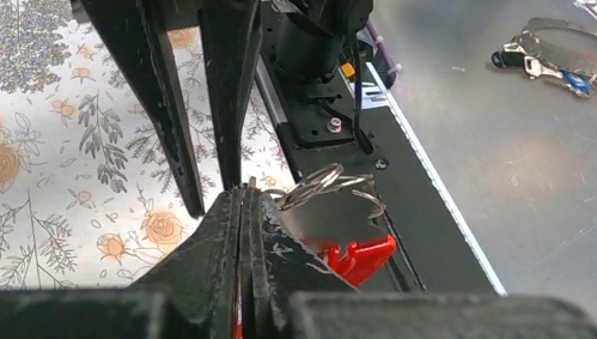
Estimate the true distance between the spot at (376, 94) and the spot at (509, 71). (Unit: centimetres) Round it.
18 cm.
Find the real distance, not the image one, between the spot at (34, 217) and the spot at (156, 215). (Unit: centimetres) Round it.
9 cm.
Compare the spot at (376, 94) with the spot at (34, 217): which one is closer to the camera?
The spot at (34, 217).
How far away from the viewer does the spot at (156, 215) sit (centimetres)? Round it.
38 cm.
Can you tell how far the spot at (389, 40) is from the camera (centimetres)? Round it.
58 cm.
